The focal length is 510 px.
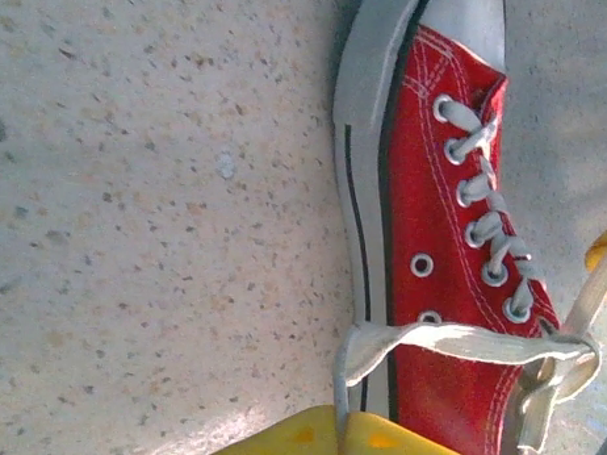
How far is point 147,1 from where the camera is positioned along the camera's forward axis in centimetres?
15.2

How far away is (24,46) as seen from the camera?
0.426ft

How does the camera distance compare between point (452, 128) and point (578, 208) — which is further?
point (578, 208)

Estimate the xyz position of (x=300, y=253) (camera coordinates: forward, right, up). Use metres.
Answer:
(0.190, -0.001, -0.010)

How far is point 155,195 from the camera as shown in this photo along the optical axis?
15.2cm

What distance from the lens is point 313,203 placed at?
195mm

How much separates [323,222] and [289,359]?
5.3 centimetres

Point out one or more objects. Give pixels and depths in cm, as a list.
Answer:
- table (111, 203): 14.3 cm

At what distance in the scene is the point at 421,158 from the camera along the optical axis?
0.593 feet

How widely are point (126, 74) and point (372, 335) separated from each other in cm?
10.1

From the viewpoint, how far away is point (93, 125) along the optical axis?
0.461 feet

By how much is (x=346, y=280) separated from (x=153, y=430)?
0.304ft

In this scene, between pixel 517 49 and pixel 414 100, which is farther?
pixel 517 49

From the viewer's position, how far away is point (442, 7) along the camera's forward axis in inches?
7.11

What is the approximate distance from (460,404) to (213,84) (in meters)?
0.135

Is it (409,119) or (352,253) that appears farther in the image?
(352,253)

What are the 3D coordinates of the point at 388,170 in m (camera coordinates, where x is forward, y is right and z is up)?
(0.181, 0.030, 0.020)

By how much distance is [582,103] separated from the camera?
1.323 feet
